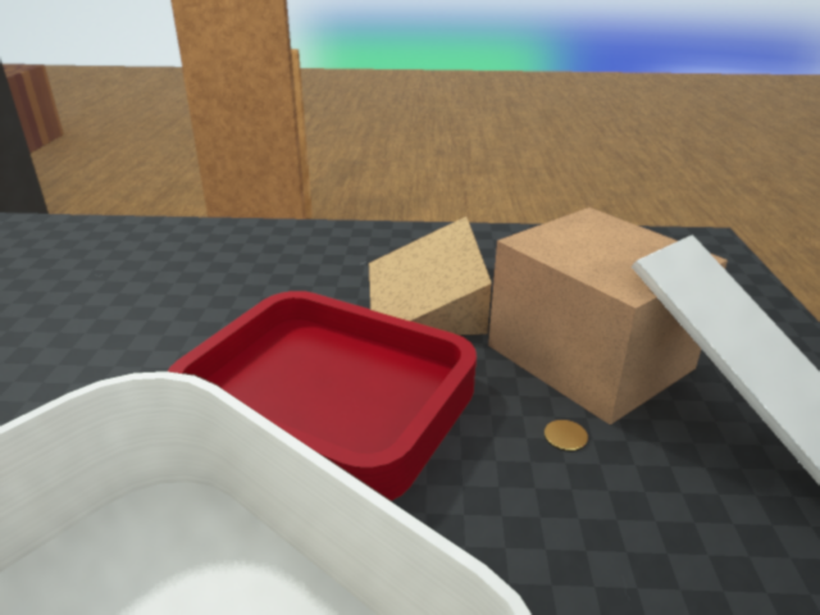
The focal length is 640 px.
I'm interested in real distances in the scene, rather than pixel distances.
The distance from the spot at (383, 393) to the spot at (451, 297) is 9.2 cm.
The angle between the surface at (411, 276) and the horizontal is 27°.
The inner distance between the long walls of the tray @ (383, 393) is 10.8 cm.
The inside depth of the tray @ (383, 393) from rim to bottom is 1.7 cm.
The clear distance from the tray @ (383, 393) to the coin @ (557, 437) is 4.7 cm.
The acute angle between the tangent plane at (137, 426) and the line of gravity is 0°.
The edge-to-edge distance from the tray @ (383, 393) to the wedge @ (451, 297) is 0.5 cm.
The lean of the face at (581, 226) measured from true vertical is 90°.
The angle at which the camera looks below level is 31°.
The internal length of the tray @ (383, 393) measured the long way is 13.5 cm.
